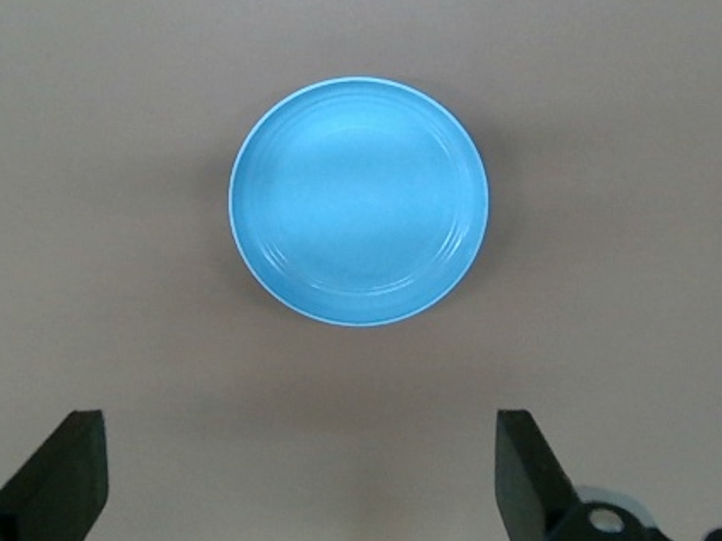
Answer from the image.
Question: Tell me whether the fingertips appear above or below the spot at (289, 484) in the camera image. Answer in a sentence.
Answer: In the camera image, the fingertips are above the spot at (289, 484).

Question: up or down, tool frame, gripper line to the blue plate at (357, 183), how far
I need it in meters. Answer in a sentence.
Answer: In the wrist camera image, the vertical offset of the blue plate from the gripper's pointing line is 0.024 metres up.

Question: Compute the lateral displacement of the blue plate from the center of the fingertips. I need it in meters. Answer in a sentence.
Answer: The lateral offset of the blue plate from the gripper fingertips is 0.019 metres to the right.

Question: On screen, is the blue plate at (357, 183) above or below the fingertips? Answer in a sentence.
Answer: In the frame, the blue plate at (357, 183) is above the fingertips.

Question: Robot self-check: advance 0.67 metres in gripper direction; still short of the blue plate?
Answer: nope

